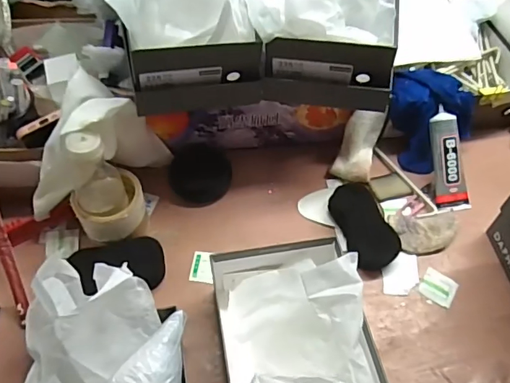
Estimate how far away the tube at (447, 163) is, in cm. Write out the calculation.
Edges: (439, 104), (456, 210)
Physical span ≈ 16.0 cm
Span in pixels = √((456 - 439)² + (210 - 104)²) = 107 px
Focal length ≈ 460 px
Depth = focal length × physical span / span in pixels = 460 × 16.0 / 107 = 68.8 cm
